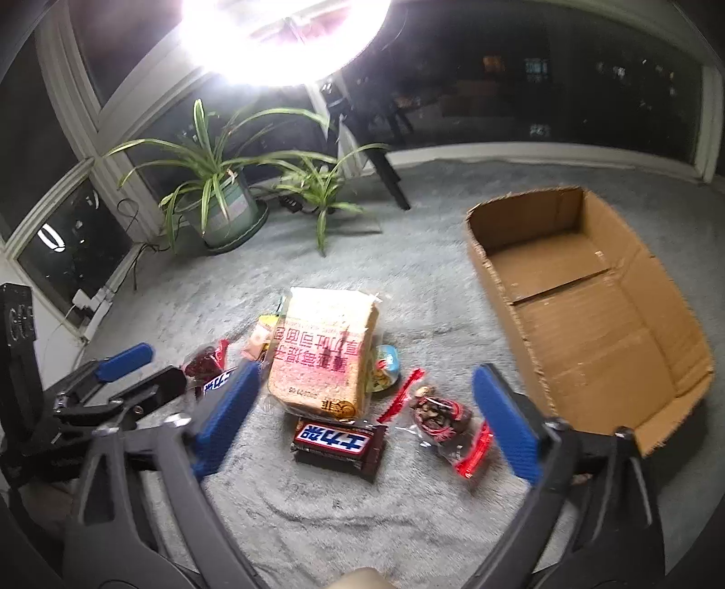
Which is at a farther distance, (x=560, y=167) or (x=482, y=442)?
(x=560, y=167)

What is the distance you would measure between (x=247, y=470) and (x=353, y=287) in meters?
0.231

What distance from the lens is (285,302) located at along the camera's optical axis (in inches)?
12.99

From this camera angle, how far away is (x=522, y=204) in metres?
0.256

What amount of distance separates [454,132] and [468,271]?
0.936ft

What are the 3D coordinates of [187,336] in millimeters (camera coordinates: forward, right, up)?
(351, -261, -71)

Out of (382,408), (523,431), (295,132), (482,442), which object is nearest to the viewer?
(523,431)

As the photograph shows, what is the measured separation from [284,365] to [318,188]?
0.805 feet

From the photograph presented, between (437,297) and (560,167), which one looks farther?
(560,167)

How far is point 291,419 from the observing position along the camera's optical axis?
0.771ft

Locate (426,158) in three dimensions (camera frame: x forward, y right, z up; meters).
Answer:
(0.468, 0.116, 0.240)

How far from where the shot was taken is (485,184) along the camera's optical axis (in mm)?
373

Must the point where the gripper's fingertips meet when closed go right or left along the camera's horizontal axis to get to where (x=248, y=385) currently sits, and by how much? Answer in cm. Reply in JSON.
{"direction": "left", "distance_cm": 4.5}

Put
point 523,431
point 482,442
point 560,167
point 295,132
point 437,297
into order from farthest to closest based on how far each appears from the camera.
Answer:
point 295,132 → point 560,167 → point 437,297 → point 482,442 → point 523,431

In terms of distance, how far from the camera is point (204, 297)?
15.82 inches

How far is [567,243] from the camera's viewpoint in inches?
10.36

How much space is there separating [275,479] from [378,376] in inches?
5.35

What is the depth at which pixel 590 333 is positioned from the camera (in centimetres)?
19.5

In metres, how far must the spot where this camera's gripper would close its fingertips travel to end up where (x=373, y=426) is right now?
0.108

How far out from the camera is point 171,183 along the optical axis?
0.615 m

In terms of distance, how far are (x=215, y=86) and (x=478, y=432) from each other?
64.9 centimetres

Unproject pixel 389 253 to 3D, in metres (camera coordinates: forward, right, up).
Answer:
(0.343, 0.032, 0.043)

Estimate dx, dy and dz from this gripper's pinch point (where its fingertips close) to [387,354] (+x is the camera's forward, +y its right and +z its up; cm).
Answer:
(11.3, 2.0, -2.2)

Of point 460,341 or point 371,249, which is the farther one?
point 371,249

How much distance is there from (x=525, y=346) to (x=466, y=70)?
1.353 ft

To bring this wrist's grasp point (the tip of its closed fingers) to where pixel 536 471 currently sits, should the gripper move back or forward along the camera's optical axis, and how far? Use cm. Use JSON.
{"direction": "back", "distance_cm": 7.4}

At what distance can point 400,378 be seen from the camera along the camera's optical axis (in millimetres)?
235
